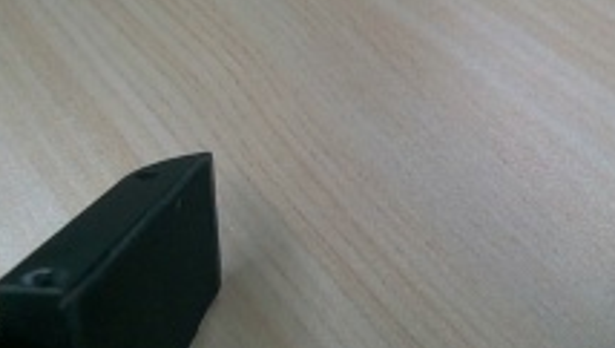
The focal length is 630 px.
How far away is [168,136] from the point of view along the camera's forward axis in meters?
0.12

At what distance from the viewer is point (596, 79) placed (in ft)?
0.36

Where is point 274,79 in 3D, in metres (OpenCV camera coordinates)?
(-0.006, -0.018, 0.122)

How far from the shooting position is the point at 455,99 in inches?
4.49

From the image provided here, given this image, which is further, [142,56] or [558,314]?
[142,56]

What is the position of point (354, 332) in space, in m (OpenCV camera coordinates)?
(0.008, 0.025, 0.101)

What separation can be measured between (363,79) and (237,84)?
0.079 ft

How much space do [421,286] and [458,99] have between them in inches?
1.42

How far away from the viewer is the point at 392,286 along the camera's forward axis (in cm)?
10.1

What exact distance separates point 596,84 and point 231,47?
0.235ft

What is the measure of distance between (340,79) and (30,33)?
0.213ft

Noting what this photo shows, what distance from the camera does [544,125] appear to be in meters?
0.11

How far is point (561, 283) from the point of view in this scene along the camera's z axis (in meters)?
0.10

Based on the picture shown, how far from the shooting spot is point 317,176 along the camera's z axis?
11.1cm

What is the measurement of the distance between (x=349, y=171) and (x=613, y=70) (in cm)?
5.5

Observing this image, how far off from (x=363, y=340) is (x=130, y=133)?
57mm

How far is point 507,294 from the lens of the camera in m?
0.10

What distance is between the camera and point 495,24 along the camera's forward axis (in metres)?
0.12

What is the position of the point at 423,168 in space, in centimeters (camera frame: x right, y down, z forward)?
(2.1, -0.1, 10.9)

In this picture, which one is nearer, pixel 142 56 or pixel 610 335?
pixel 610 335
